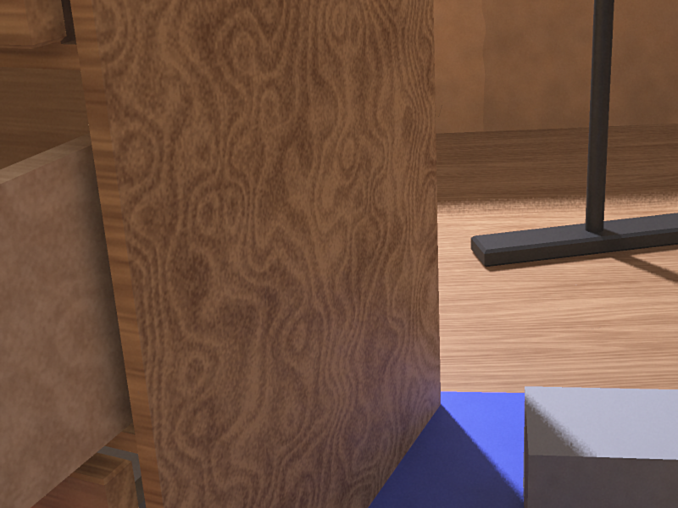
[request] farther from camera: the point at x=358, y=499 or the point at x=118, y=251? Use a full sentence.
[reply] When the point at x=358, y=499 and the point at x=118, y=251 are compared by camera distance, the farther is the point at x=358, y=499.
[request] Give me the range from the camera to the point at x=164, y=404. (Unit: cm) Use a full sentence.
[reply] From the lens, the point at x=164, y=404 is about 27.1 centimetres away.
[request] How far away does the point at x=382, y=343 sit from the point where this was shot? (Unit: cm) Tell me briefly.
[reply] The point at x=382, y=343 is at a depth of 41.2 centimetres.
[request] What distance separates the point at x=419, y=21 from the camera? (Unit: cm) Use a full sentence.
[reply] The point at x=419, y=21 appears at a camera distance of 40.9 centimetres.
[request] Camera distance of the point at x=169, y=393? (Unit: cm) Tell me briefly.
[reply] The camera depth at the point at x=169, y=393 is 27.3 centimetres.
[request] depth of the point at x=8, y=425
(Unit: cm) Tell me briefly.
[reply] The camera depth at the point at x=8, y=425 is 23.3 centimetres.
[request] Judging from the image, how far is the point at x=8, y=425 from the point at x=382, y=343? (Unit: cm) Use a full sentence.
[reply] distance from the point at x=8, y=425 to the point at x=382, y=343 is roughly 20.2 centimetres
